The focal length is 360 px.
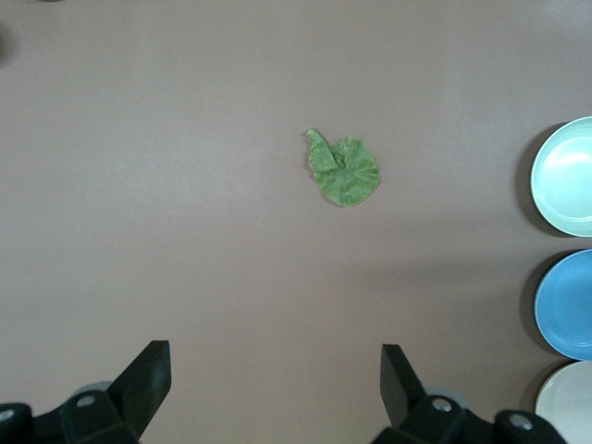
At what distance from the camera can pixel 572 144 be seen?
584mm

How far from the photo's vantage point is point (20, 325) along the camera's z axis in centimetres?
64.8

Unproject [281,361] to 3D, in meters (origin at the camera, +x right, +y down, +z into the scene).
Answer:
(-0.031, 0.242, 0.640)

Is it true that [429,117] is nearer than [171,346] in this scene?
Yes

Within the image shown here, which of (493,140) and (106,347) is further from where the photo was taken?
(106,347)

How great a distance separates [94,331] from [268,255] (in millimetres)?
348

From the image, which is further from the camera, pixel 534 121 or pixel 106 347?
pixel 106 347

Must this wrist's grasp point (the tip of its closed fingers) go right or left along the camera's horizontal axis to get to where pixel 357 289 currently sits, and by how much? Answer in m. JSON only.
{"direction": "right", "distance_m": 0.113}

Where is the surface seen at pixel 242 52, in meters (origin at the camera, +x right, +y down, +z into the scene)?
(-0.094, -0.291, 0.598)

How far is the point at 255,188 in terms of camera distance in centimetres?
61.7

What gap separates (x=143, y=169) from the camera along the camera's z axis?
2.030 ft

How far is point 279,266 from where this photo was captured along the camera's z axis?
627mm

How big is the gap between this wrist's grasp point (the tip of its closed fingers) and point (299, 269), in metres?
0.463

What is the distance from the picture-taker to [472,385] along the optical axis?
633 mm

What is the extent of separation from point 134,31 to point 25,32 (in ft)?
0.608

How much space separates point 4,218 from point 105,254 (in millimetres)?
192

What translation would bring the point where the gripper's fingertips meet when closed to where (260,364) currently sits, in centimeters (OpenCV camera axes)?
(-5.9, 18.7, 47.8)

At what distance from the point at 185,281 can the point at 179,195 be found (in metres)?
0.152

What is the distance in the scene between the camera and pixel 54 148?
61.9 centimetres

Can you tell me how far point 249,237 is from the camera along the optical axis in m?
0.625

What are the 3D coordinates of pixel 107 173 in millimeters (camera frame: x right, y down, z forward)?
(-333, -92, 621)

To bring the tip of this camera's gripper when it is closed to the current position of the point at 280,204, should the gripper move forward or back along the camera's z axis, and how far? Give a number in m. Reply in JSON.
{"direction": "forward", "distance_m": 0.454}

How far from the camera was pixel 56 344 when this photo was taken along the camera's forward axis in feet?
2.130

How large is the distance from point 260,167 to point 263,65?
6.74 inches

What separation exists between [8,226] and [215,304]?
1.295 feet
